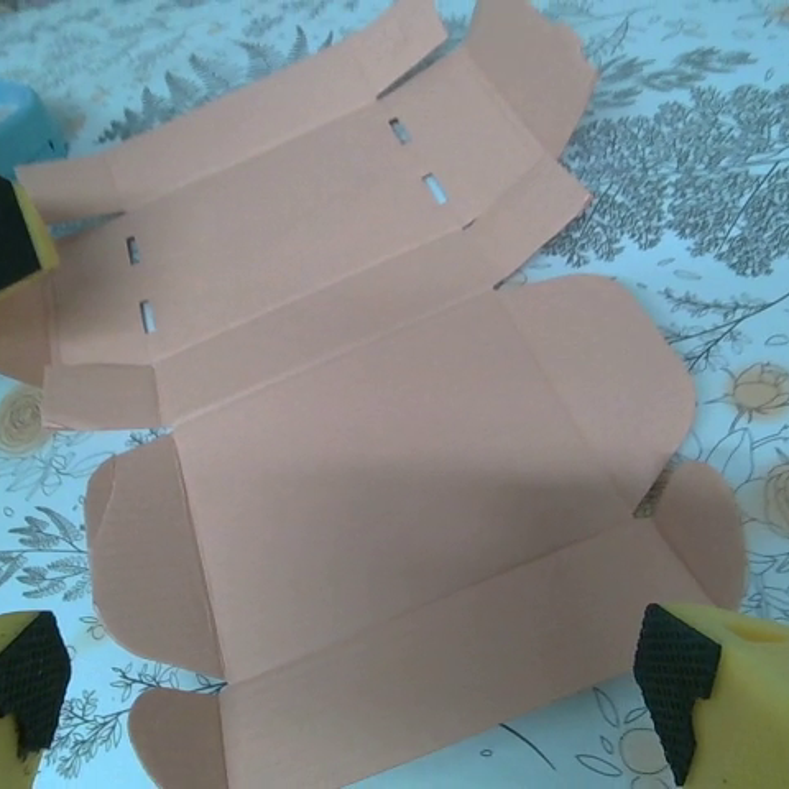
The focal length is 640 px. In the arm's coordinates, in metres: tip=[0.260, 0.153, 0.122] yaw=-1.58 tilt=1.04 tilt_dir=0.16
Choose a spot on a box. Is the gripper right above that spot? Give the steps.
Box: pixel (373, 428)
Going straight down, the gripper lands at: (456, 721)
Offset right in the image ~ -0.020 m
Offset up in the image ~ 0.099 m
Image right, in the arm's axes = (cos(yaw), sin(yaw)) = (cos(-1.58), sin(-1.58)) = (-0.009, -1.000)
Image up, in the arm's axes = (-sin(yaw), cos(yaw)) = (1.000, -0.009)
Move = offset right * image right + offset up * image up = -0.020 * (-0.009, -1.000) + 0.099 * (1.000, -0.009) = (0.099, 0.019) m
Target = tip + move = (0.260, 0.153) + (0.099, 0.019) = (0.359, 0.172) m
Distance to move = sqrt(0.099**2 + 0.019**2) = 0.101 m
Lined up (within 0.02 m)? 0.101 >= 0.02, so no
